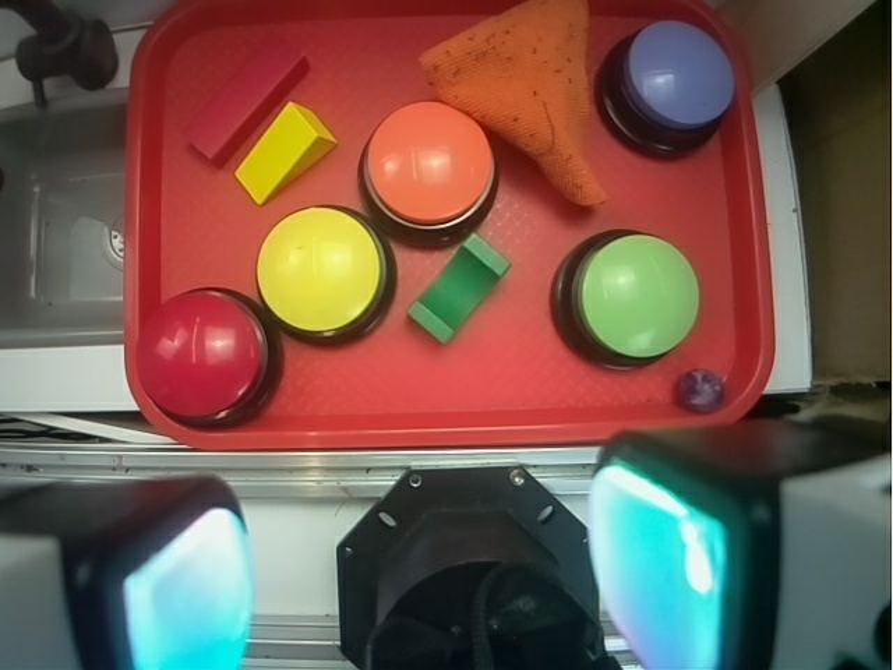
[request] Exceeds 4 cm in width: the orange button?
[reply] Yes
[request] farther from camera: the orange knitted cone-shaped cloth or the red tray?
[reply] the red tray
